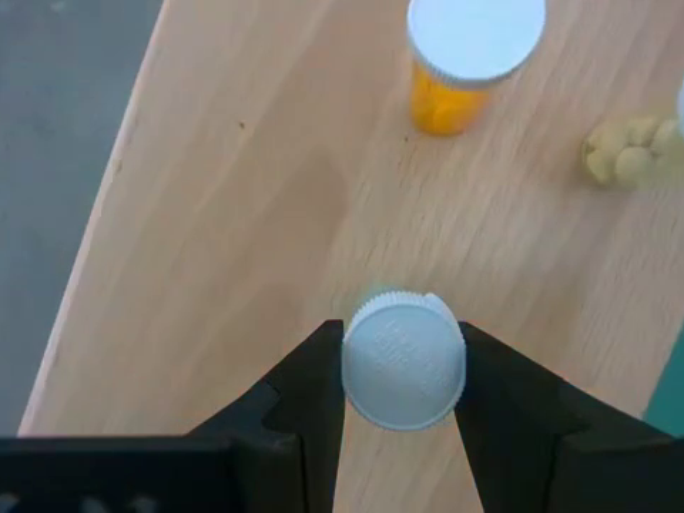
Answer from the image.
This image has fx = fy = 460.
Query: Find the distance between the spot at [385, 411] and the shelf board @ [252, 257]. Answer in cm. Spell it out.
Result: ten centimetres
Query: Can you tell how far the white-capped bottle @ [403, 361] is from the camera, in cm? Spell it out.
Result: nine centimetres
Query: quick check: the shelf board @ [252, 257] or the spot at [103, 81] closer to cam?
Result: the shelf board @ [252, 257]
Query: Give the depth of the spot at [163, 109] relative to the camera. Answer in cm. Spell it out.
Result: eighteen centimetres
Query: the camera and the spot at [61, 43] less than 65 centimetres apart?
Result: no
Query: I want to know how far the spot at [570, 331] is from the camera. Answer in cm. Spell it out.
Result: sixteen centimetres
